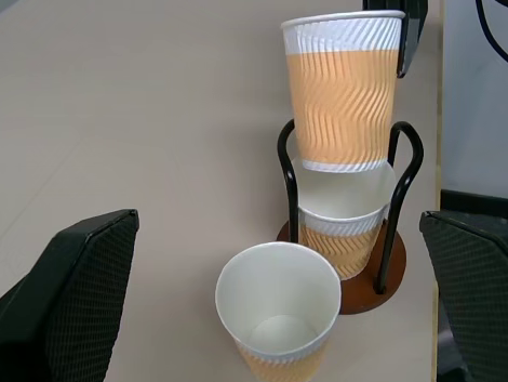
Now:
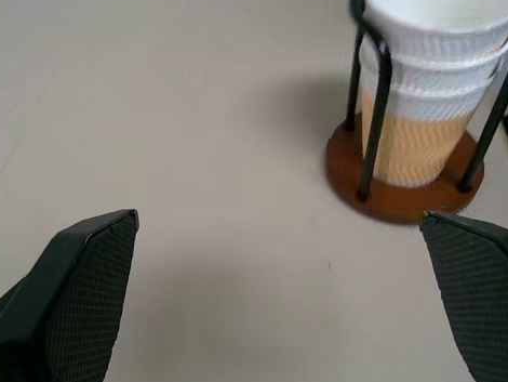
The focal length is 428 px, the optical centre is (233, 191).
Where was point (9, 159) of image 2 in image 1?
[40, 206]
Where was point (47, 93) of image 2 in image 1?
[81, 154]
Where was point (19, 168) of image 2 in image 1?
[45, 215]
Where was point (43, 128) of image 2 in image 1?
[71, 184]
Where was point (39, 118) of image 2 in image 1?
[70, 175]
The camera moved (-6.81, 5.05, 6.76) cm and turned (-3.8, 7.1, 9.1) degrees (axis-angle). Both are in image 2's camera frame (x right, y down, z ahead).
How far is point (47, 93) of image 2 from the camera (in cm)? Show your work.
Same point in image 1: (81, 154)
Lens distortion: small
Without the rotation = (81, 154) rotated by (3.8, -7.1, -9.1) degrees = (11, 153)
Shift in y = 153 − 93 = 60 px
Pixels from centre = 153 − 191 = -38 px
Depth = (focal length × move down − pixels from centre × move ahead) / shift = (428 × 5.05 − (-38) × 6.76) / 60 = (2161.4 − (-256.88)) / 60 = 2418.28 / 60 = 40.3 cm
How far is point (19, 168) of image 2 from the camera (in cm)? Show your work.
Same point in image 1: (45, 215)
Lens distortion: small
Without the rotation = (45, 215) rotated by (3.8, -7.1, -9.1) degrees = (-17, 223)
Shift in y = 223 − 168 = 55 px
Pixels from centre = 223 − 191 = 32 px
Depth = (focal length × move down − pixels from centre × move ahead) / shift = (428 × 5.05 − 32 × 6.76) / 55 = (2161.4 − 216.32) / 55 = 1945.08 / 55 = 35.4 cm
